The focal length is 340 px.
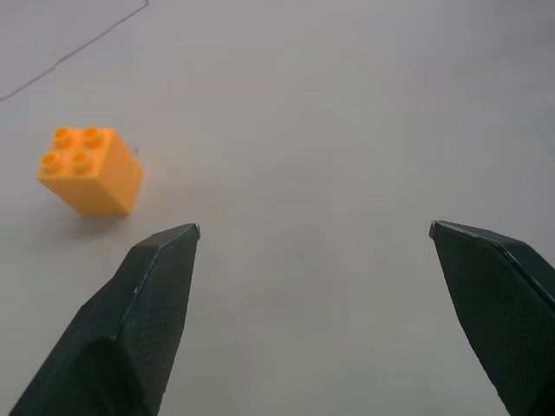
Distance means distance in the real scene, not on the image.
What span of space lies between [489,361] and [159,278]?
0.074m

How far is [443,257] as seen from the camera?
96 millimetres

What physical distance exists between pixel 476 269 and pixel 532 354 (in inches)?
0.82

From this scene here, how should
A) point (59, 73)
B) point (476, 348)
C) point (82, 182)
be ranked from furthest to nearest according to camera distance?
point (59, 73), point (82, 182), point (476, 348)

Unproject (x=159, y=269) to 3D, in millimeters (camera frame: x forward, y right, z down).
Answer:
(71, -24, 12)

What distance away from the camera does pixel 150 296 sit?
66mm

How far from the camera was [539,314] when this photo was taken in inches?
2.39

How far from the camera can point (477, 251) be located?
7.8 centimetres

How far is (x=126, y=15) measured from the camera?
0.313 m

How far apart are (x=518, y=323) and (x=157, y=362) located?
0.234ft

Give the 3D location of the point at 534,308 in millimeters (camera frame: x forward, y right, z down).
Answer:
(62, 47, 18)

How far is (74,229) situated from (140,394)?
0.521ft

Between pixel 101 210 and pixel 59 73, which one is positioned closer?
pixel 101 210

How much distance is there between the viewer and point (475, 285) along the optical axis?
80mm

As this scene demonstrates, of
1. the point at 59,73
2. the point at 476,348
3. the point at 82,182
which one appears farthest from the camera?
the point at 59,73

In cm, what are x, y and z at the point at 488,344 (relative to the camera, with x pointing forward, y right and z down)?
(7.5, 4.7, 3.0)

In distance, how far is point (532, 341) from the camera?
0.063m

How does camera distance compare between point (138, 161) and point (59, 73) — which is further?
point (59, 73)

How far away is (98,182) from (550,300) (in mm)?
174

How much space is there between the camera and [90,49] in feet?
0.956

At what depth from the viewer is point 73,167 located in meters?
0.161
